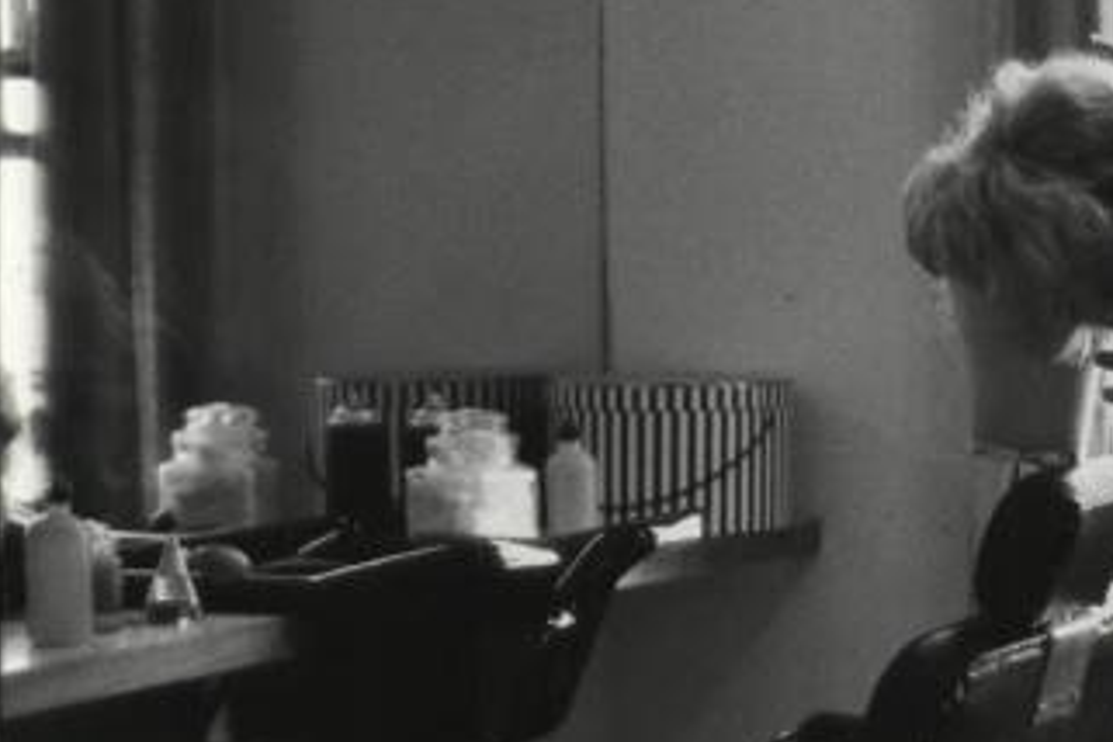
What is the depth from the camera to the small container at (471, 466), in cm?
328.1
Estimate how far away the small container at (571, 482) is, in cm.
349.8
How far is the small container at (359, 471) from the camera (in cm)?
320.9
